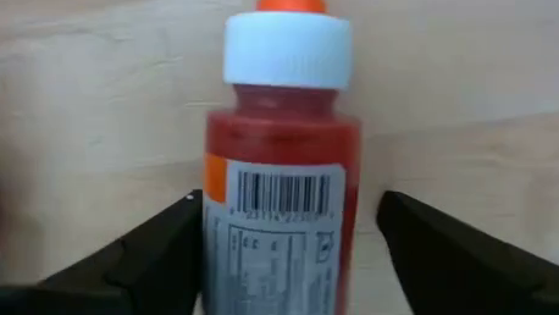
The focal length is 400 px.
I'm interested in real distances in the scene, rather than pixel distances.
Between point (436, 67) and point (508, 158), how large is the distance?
0.03 m

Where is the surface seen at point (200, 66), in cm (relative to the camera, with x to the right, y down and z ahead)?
(-2.1, -2.4, 10.4)

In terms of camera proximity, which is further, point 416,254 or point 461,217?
point 461,217

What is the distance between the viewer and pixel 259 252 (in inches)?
3.23

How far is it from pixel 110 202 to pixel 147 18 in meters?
0.05

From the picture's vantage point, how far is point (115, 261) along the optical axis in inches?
2.60

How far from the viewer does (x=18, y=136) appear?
0.11 meters

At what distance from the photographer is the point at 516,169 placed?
11.3cm

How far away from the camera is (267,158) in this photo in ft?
0.26

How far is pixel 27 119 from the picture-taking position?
0.345ft

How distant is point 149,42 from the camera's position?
0.10 m

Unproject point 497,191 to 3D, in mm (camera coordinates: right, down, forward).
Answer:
(61, 9, 114)

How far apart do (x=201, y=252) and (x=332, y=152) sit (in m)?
0.04

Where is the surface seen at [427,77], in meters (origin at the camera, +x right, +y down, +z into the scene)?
(0.040, -0.022, 0.106)

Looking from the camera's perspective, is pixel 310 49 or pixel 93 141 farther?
pixel 93 141

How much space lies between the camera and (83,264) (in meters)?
0.07

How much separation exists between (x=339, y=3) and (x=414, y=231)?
59mm

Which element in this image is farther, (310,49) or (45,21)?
(45,21)

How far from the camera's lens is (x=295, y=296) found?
0.08m
